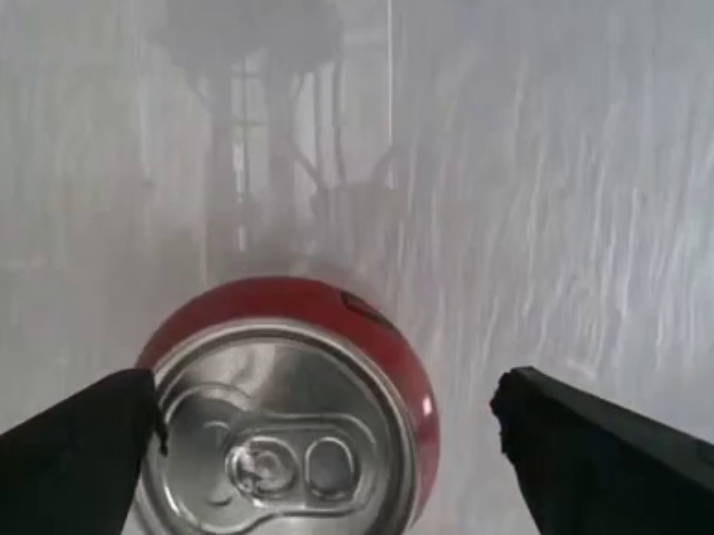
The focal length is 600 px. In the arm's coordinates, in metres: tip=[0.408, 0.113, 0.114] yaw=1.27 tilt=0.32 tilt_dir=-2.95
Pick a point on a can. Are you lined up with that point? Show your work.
Can: pixel (283, 493)
Where the gripper would land: (330, 389)
Gap right in the image ≈ -0.008 m
Gap up in the image ≈ -0.020 m
Image right, in the arm's axes = (cos(yaw), sin(yaw)) = (cos(1.27), sin(1.27)) = (0.296, 0.955)
Image up, in the arm's axes = (-sin(yaw), cos(yaw)) = (-0.955, 0.296)
Move = gap right × image right + gap up × image up = -0.008 × (0.296, 0.955) + (-0.020) × (-0.955, 0.296) = (0.017, -0.014) m
Target = tip + move = (0.408, 0.113) + (0.017, -0.014) = (0.425, 0.099) m
Length of the move = √(0.017² + (-0.014)²) = 0.022 m
Lined up (within 0.02 m)? 0.022 ≥ 0.02, so no
